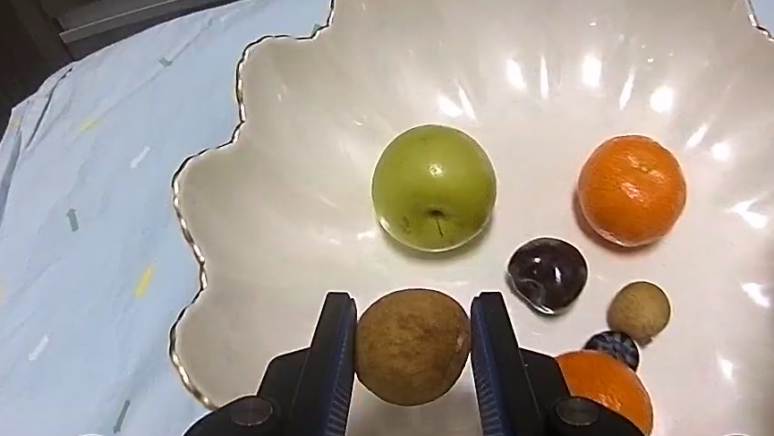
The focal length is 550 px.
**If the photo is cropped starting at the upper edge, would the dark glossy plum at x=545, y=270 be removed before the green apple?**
no

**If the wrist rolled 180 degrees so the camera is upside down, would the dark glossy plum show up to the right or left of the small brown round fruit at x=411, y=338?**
left

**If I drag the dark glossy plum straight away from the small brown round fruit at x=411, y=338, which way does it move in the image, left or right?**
right

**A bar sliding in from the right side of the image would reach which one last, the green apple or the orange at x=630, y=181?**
the green apple

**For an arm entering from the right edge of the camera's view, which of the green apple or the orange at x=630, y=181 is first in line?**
the orange

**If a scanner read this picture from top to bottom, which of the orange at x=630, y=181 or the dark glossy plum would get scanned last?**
the dark glossy plum

